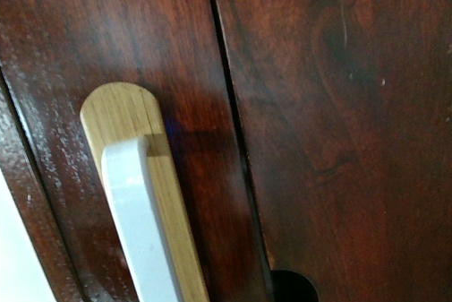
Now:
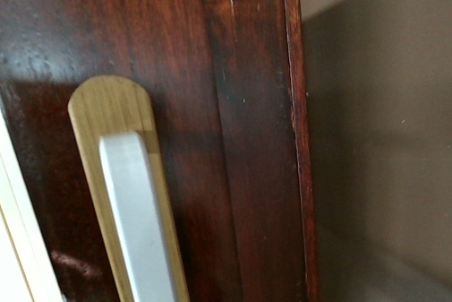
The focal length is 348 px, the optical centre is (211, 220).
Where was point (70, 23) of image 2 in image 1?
moved
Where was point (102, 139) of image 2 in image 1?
moved
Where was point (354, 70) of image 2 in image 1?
out of view
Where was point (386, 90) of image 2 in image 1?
out of view
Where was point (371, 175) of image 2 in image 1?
out of view
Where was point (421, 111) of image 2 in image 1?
out of view
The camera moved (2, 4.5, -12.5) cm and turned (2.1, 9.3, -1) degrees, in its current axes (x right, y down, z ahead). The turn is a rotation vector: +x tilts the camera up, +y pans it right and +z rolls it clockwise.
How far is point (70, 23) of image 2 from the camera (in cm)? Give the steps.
Same point in image 1: it moved, so can't triangulate
Depth by eye ≈ 12.1 cm
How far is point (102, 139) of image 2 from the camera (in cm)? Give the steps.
Same point in image 1: it moved, so can't triangulate
Depth by eye ≈ 11.6 cm
